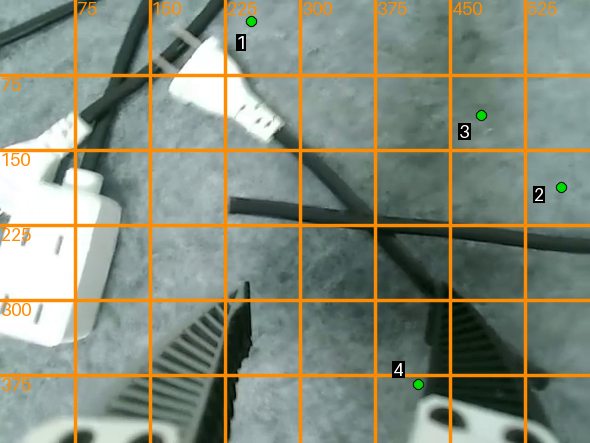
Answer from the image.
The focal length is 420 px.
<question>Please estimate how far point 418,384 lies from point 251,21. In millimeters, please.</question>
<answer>about 142 mm</answer>
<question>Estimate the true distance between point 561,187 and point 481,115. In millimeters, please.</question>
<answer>about 36 mm</answer>
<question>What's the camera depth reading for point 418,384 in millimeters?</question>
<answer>about 139 mm</answer>
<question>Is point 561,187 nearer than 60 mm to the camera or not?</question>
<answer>nope</answer>
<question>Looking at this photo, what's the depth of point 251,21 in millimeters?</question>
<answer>about 156 mm</answer>
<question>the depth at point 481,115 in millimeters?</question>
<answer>about 147 mm</answer>
